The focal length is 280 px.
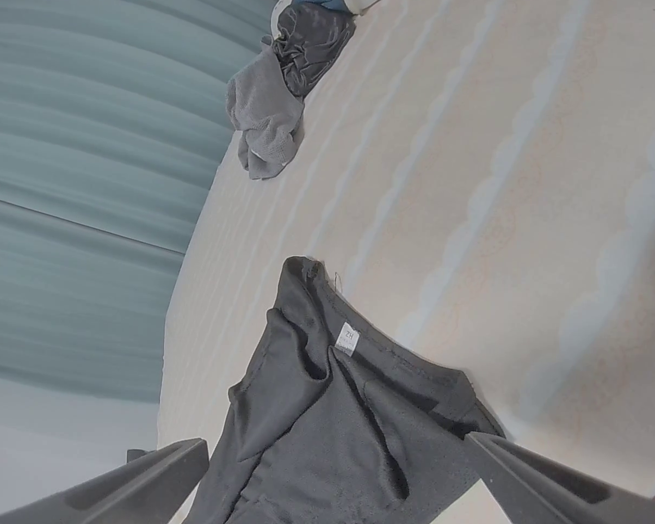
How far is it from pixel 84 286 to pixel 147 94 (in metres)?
1.21

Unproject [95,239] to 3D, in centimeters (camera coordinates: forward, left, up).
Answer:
(137.7, 135.4, 17.1)

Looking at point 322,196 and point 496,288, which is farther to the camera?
point 322,196

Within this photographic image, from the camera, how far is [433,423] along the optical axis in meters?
0.12

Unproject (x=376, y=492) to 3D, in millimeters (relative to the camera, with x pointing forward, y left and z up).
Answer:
(122, -27, -124)

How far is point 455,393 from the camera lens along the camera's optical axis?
0.12 metres

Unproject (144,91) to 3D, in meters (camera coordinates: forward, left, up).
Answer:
(1.157, 0.892, 0.872)

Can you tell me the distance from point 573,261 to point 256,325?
1.049 ft

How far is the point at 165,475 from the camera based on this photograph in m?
0.06

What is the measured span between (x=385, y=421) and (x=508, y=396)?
0.07m

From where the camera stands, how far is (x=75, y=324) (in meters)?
1.53

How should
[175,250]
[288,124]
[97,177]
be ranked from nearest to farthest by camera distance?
[288,124]
[97,177]
[175,250]

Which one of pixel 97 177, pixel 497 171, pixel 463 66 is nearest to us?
pixel 497 171

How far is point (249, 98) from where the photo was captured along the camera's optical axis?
0.41m

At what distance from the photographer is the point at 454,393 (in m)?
0.12

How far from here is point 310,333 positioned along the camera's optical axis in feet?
0.75

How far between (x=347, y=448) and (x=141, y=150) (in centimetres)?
166.2

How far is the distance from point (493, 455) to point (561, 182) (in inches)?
4.77

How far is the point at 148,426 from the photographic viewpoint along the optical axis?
1949 mm

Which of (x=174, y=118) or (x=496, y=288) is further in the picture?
(x=174, y=118)

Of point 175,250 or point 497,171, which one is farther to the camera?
point 175,250

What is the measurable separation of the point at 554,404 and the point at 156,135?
1703mm

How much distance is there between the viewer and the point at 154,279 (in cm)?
164.0
